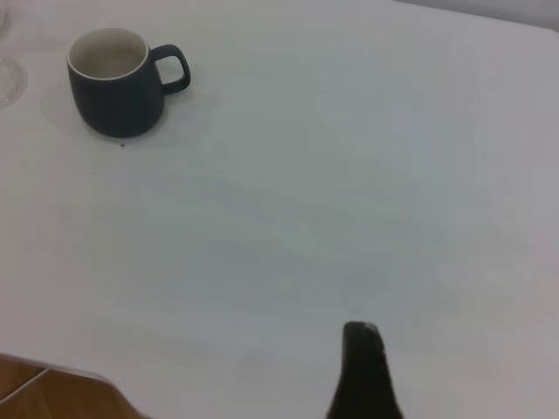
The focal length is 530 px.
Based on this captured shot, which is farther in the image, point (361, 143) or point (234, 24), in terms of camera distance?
point (234, 24)

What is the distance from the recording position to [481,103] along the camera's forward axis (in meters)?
0.639

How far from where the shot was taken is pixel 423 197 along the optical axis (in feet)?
1.856

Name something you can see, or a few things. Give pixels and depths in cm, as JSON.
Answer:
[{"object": "grey cup", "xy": [113, 97], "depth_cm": 53.6}]

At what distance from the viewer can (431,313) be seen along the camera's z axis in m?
0.497

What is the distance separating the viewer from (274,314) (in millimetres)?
491

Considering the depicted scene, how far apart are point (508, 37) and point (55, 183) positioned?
59.0 centimetres

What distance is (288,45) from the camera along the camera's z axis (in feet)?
2.229

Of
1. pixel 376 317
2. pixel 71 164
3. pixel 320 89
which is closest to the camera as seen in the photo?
pixel 376 317

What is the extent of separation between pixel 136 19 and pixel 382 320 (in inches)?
19.33

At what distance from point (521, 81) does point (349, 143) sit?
0.793ft

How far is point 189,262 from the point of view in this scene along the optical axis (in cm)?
51.6

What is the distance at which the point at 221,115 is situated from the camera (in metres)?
0.615

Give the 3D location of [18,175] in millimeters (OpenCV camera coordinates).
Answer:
(-268, -41, 561)

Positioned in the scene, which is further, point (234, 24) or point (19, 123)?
point (234, 24)

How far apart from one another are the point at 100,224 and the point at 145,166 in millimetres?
81

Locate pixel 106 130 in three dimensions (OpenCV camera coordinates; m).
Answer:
(-0.183, -0.091, 0.582)

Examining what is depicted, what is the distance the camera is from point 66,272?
1.658ft
